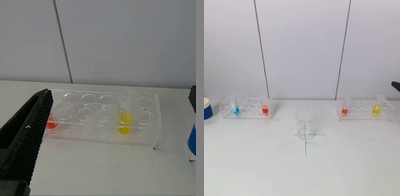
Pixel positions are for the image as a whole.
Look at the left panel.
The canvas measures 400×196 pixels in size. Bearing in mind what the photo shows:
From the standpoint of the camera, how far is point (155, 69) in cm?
44.4

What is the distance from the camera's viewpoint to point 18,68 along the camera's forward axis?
0.498 metres

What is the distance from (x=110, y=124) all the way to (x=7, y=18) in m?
0.313

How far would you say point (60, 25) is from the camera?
399 mm

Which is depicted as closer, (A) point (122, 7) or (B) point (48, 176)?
(B) point (48, 176)

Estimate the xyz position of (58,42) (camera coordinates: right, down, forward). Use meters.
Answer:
(-0.090, -0.128, 0.425)

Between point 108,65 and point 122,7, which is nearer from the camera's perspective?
point 122,7

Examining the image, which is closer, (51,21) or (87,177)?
(87,177)

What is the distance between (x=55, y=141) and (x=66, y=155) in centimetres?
4.4

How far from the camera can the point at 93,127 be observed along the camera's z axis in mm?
376

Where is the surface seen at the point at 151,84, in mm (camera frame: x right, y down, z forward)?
(143, -37, 477)

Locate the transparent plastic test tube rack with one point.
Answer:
(105, 117)

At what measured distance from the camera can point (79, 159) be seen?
1.140 feet

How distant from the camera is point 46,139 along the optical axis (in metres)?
0.381

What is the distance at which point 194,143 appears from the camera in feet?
1.024

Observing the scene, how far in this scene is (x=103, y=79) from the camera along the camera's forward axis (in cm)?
48.8

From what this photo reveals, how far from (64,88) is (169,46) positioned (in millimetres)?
279

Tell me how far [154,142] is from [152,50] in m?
0.206
